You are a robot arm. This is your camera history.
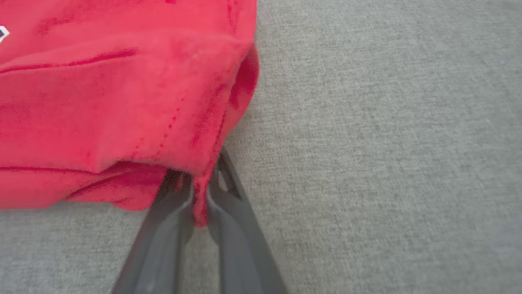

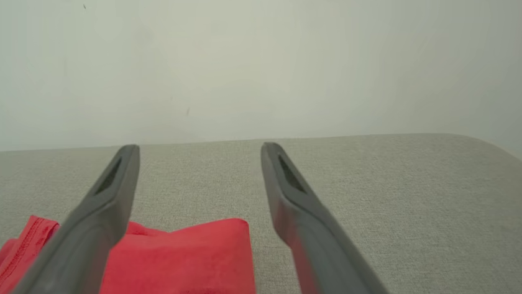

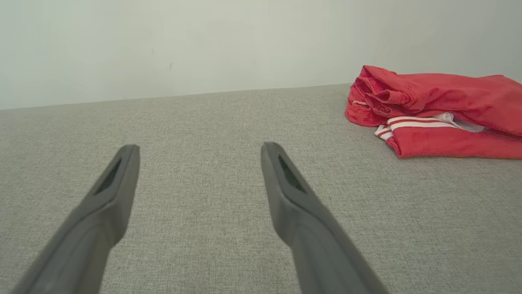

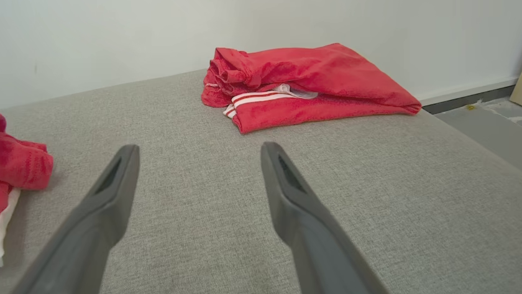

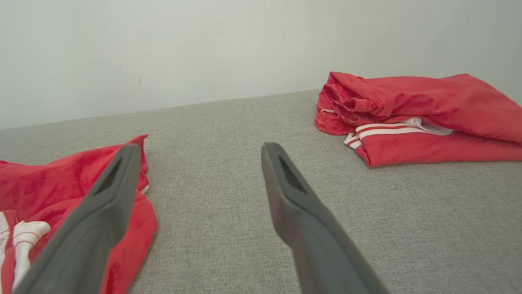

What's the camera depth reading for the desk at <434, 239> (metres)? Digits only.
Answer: 0.234
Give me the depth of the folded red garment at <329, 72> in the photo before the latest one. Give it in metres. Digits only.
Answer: 0.337
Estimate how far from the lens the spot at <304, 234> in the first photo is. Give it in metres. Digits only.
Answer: 0.111
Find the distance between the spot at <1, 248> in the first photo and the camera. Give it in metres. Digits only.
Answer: 0.102
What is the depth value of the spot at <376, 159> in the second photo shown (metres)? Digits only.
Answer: 0.433
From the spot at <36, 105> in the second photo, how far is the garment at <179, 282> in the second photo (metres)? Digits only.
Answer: 0.690
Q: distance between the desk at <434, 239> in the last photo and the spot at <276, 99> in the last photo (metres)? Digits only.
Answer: 0.279
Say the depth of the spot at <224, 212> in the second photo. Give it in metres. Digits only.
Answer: 0.322
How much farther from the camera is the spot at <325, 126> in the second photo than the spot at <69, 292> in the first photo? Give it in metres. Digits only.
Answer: 0.589
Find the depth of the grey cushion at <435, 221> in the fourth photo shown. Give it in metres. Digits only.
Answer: 0.227
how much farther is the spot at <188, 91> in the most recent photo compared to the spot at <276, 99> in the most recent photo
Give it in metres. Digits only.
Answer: 0.172
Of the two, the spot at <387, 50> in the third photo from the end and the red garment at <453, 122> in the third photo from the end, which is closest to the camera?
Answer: red garment at <453, 122> in the third photo from the end
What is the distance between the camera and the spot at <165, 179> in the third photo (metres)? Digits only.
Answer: 0.280
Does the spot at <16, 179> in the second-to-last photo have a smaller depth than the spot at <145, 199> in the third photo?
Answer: Yes.
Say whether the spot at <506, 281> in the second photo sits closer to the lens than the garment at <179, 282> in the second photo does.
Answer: No.
